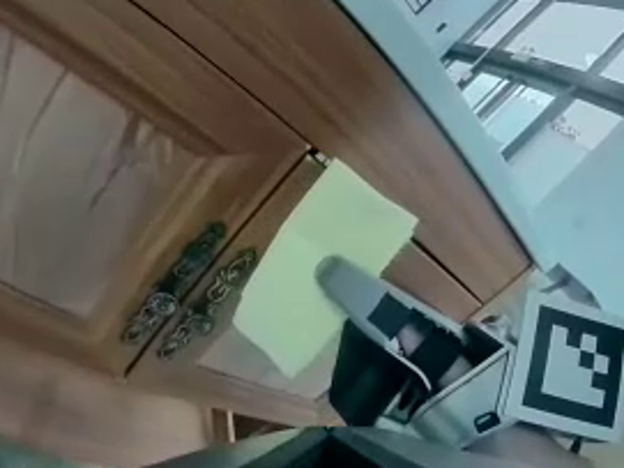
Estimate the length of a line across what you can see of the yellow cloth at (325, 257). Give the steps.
Actual size ~ 13.7 cm
Opposite edges: (258, 345), (376, 192)
Size in pixels = sqrt((376 - 258)**2 + (345 - 192)**2) = 193 px
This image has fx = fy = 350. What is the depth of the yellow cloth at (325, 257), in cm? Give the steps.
Depth = focal length * actual size / size in pixels = 350 * 13.7 / 193 = 24.8 cm
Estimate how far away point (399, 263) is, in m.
0.299
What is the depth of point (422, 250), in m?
0.296
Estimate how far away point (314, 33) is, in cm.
17.7
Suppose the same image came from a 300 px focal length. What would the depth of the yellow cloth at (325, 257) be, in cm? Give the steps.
Depth = focal length * actual size / size in pixels = 300 * 13.7 / 193 = 21.3 cm
